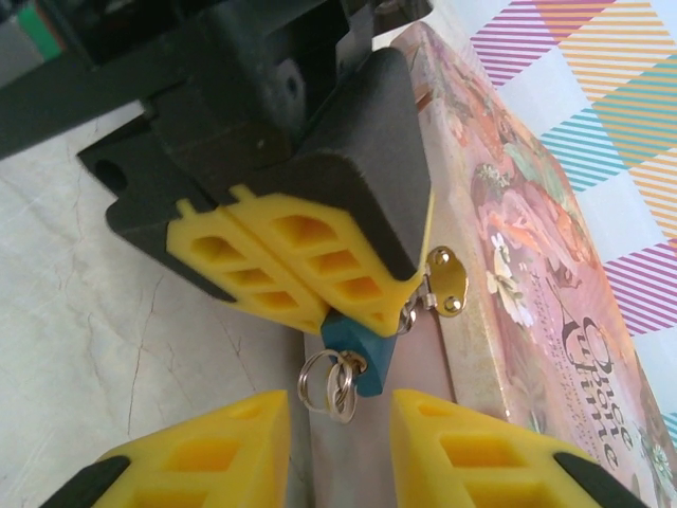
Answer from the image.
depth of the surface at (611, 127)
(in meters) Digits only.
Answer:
0.465
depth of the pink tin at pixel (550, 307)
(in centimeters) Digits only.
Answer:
16.5
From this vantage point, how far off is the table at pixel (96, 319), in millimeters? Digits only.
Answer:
150
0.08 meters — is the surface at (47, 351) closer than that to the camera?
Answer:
no
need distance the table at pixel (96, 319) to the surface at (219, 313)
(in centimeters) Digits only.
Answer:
4.7
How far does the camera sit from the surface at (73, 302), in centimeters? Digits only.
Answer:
14.8
